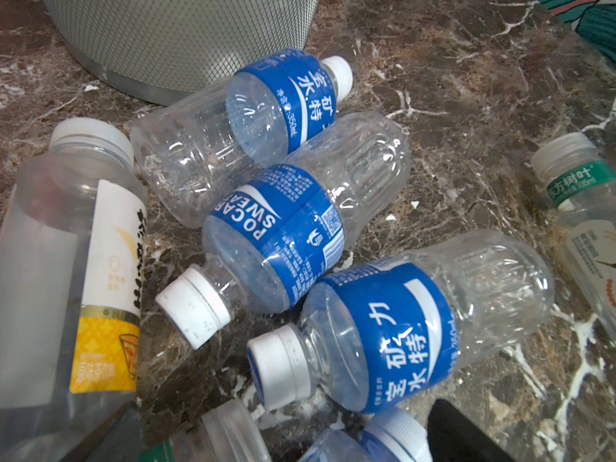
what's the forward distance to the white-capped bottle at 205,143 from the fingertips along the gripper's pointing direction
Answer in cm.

10.0 centimeters

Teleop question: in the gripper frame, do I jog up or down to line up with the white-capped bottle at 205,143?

up

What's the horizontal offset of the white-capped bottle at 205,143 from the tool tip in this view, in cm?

3.7 centimeters to the left

